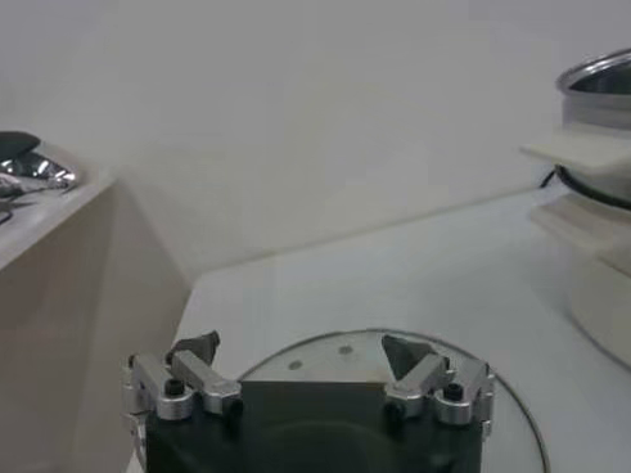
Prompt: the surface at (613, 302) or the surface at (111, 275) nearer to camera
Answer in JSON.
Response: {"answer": "surface at (613, 302)"}

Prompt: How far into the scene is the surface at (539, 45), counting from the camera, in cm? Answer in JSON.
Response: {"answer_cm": 62.5}

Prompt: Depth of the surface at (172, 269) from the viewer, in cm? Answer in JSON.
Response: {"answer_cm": 71.1}

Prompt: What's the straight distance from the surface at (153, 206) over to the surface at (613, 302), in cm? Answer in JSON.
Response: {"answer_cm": 59.9}

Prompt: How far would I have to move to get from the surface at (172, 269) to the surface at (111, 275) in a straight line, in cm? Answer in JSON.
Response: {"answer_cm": 10.9}

